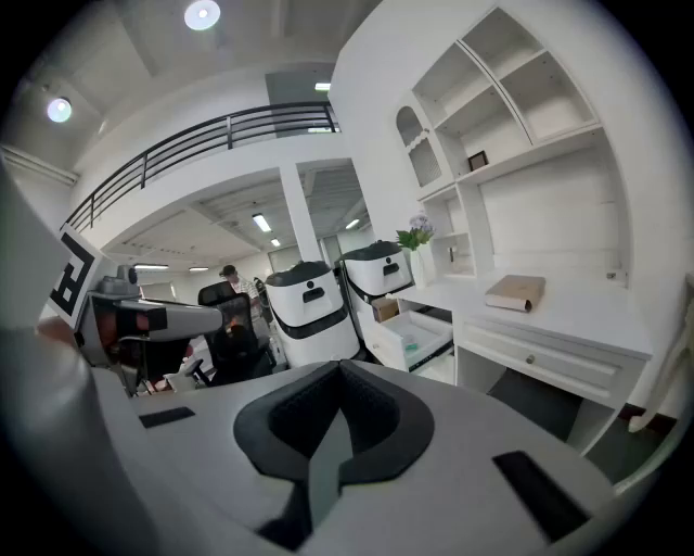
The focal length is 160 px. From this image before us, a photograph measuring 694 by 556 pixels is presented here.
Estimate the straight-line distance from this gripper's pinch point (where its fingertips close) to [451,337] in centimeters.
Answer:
67.2

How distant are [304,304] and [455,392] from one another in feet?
3.64

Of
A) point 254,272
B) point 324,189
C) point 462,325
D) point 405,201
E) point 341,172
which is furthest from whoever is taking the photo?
point 254,272

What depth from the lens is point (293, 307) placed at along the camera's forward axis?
1084 mm

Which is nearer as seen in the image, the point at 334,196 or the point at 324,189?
the point at 324,189

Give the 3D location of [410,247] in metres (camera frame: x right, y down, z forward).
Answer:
(0.346, -0.173, 0.829)

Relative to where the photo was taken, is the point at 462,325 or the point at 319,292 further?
the point at 319,292

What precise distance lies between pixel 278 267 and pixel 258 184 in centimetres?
275.6

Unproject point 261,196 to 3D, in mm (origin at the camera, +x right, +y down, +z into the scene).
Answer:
(-1469, -1473, 2528)

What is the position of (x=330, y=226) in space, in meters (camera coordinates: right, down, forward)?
(-0.426, -1.491, 4.459)

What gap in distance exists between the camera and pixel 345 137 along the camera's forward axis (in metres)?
1.84

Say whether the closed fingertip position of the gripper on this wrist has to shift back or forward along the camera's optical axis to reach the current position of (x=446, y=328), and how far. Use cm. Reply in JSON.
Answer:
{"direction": "forward", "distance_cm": 55.3}

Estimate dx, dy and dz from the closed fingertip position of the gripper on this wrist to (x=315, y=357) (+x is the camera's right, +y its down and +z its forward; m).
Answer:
(-0.213, 0.514, 1.010)

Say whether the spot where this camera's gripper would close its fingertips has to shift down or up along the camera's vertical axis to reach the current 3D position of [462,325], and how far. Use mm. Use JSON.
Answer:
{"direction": "down", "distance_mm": 112}

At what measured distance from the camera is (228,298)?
49.69 inches

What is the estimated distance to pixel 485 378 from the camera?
2.005 ft

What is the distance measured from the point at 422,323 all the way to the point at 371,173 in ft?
5.41

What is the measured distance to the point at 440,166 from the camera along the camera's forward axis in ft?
2.28

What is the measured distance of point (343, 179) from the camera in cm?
283.2

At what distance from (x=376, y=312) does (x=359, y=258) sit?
1.503 ft

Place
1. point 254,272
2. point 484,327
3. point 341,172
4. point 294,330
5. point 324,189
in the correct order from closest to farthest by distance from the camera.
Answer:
point 484,327, point 294,330, point 341,172, point 324,189, point 254,272

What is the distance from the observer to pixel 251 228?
369.8cm

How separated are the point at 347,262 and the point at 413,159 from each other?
92.5 centimetres

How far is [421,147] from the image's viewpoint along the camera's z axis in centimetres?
74.6

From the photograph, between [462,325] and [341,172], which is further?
[341,172]

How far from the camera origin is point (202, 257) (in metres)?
3.96

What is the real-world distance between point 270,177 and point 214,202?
3.863 ft
